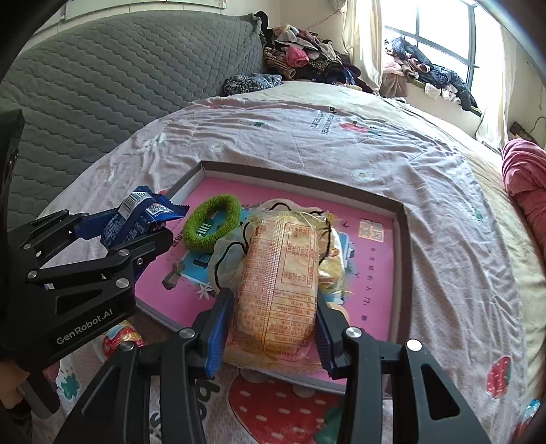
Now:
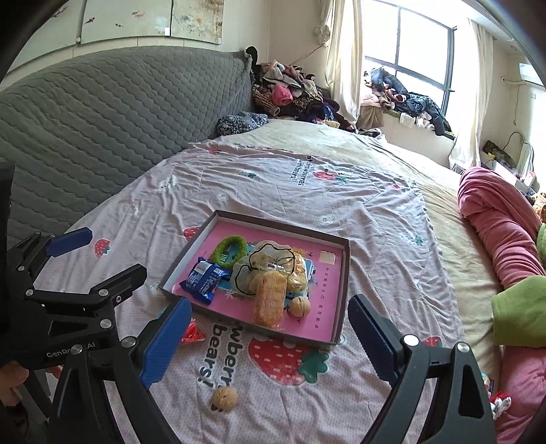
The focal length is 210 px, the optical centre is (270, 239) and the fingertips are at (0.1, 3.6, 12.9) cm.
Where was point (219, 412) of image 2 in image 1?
out of view
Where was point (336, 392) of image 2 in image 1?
out of view
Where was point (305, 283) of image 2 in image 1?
[339, 276]
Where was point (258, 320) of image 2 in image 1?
[253, 344]
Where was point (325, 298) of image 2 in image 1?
[371, 302]
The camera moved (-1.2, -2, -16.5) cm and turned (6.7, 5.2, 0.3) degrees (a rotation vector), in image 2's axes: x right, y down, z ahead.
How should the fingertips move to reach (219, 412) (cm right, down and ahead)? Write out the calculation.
Match in image 1: out of view, so can't triangulate
Depth ≈ 19.7 cm
Right of the camera ≈ -6.7 cm
Down from the camera ≈ 22.5 cm
From the fingertips = (right, down, depth) - fingertips = (-6.7, 22.5, 19.7) - (0.1, 3.6, 12.9) = (-6.8, 18.9, 6.8) cm
Between the fingers? no
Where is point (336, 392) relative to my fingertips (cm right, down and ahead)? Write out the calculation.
Match in image 1: out of view, so can't triangulate
Depth ≈ 22.6 cm
Right of the camera ≈ 9.2 cm
Down from the camera ≈ 21.5 cm
From the fingertips = (right, down, depth) - fingertips = (9.2, 21.5, 22.6) - (0.1, 3.6, 12.9) = (9.1, 17.9, 9.7) cm
Between the fingers? no
